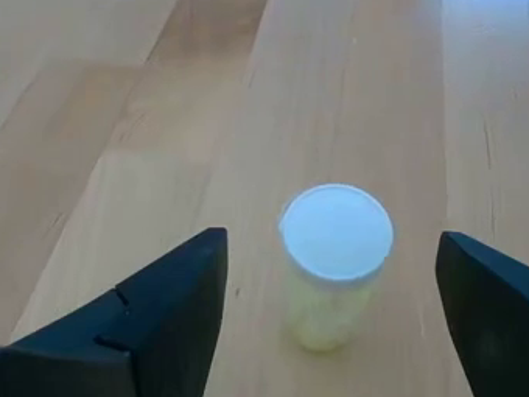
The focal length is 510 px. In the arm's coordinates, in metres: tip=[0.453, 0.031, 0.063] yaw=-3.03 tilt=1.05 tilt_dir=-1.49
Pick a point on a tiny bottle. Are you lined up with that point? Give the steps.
Tiny bottle: at (335, 265)
Spot straight below the gripper: (332, 272)
Offset right in the image ≈ 0.000 m
Offset up in the image ≈ 0.001 m
Image right, in the arm's axes = (cos(yaw), sin(yaw)) = (cos(-3.03), sin(-3.03)) = (-0.994, -0.111)
Image up, in the arm's axes = (-sin(yaw), cos(yaw)) = (0.111, -0.994)
Move = offset right · image right + offset up · image up = 0.000 · (-0.994, -0.111) + 0.001 · (0.111, -0.994) = (0.000, -0.001) m
New position = tip + move = (0.453, 0.031) + (0.000, -0.001) = (0.453, 0.030) m
Length of the move = √(0.000² + (-0.001)²) = 0.001 m
Lined up (within 0.02 m)? 0.001 < 0.02, so yes
